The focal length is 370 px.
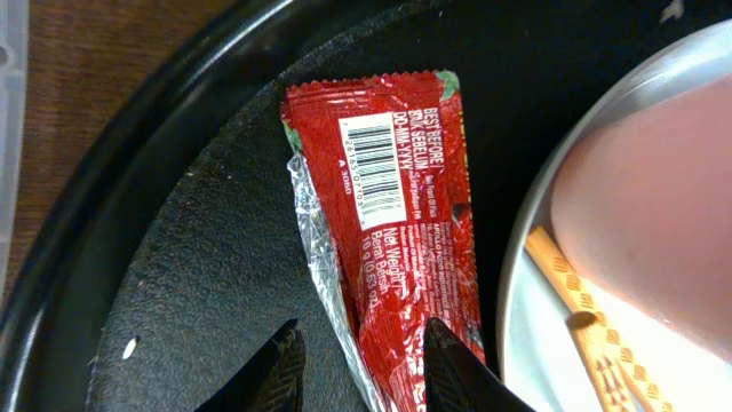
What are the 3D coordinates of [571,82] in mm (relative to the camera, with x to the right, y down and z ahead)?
(70, -42, 126)

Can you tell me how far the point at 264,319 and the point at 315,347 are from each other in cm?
1.9

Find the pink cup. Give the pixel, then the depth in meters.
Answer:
[641,195], 0.079 meters

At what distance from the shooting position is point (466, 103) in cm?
12.3

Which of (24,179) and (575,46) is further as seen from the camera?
(575,46)

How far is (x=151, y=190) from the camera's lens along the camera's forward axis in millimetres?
105

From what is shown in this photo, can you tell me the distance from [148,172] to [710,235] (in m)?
0.127

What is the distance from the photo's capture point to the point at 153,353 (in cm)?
11.5

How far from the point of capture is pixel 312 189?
11.1cm

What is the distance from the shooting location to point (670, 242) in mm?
73

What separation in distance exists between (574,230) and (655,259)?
29 mm

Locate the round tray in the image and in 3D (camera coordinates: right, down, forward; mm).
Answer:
[172,263], at (-60, 17, 113)

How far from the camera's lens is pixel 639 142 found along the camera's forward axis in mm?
83

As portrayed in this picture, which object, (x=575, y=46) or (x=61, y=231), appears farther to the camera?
(x=575, y=46)

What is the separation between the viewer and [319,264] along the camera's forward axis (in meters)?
0.115

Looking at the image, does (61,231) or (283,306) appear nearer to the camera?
(61,231)

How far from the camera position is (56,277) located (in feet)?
0.321

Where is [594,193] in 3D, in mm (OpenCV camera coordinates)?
(59, -3, 96)
